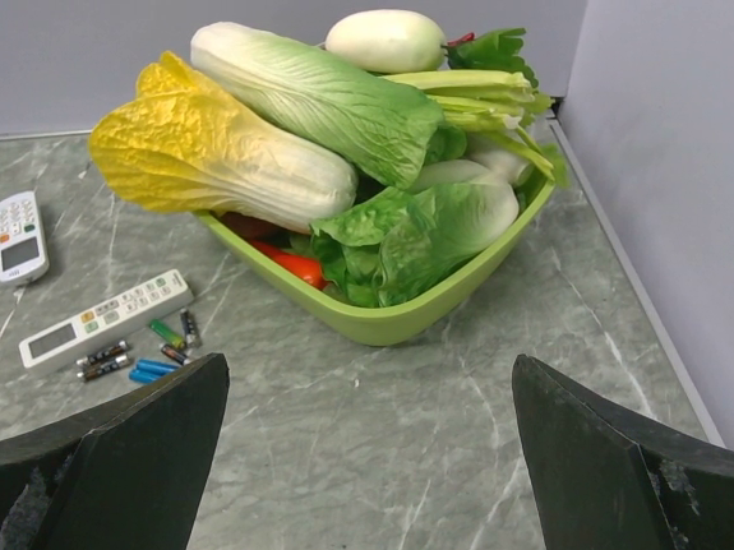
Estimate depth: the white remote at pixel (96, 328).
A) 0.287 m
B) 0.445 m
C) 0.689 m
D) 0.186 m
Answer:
B)
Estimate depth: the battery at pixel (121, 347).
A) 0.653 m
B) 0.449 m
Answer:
B)
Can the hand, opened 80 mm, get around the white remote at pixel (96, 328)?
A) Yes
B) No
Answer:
A)
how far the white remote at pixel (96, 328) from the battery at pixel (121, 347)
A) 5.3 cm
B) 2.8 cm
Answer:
B)
